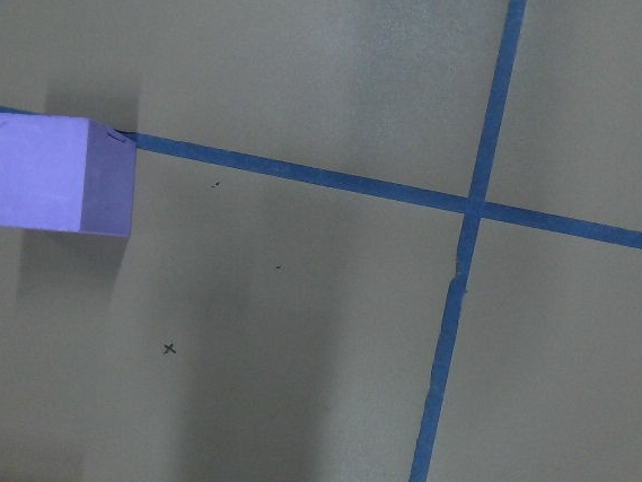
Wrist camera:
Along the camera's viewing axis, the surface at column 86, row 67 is 33.5 centimetres out.
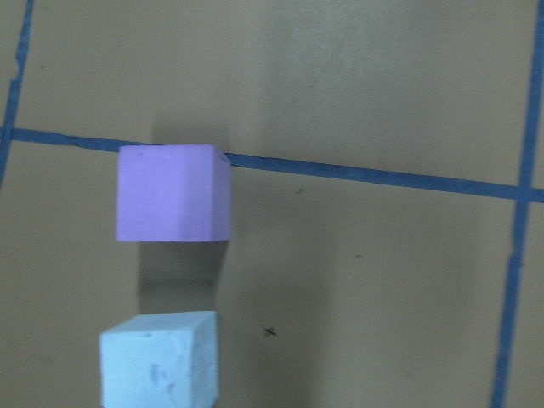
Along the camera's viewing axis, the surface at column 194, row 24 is 31.0 centimetres out.
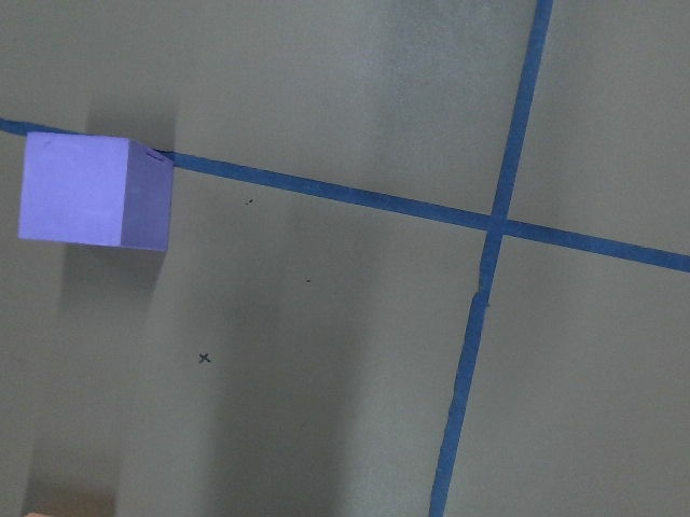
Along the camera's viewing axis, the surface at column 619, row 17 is 31.5 centimetres out.
